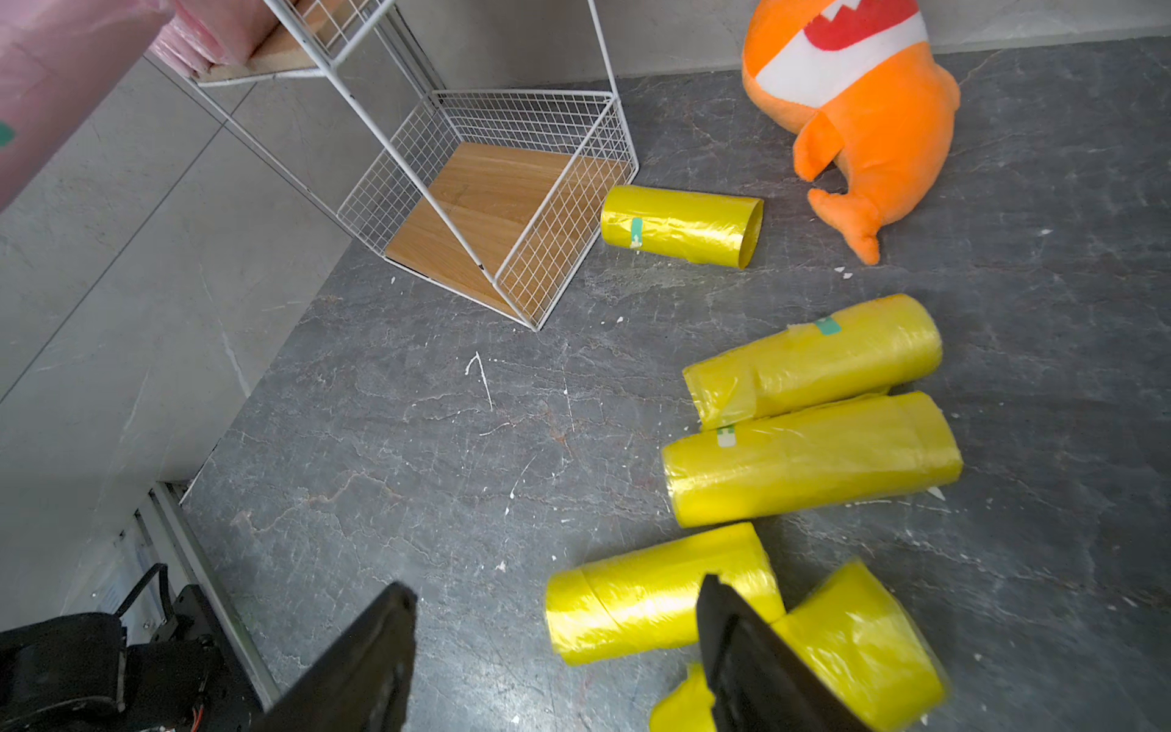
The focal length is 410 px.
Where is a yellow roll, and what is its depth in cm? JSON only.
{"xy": [701, 227], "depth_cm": 32.2}
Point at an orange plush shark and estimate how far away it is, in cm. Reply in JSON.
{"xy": [843, 74], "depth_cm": 28.9}
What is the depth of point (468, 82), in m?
0.695
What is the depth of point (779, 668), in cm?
6.6
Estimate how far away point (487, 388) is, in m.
0.402
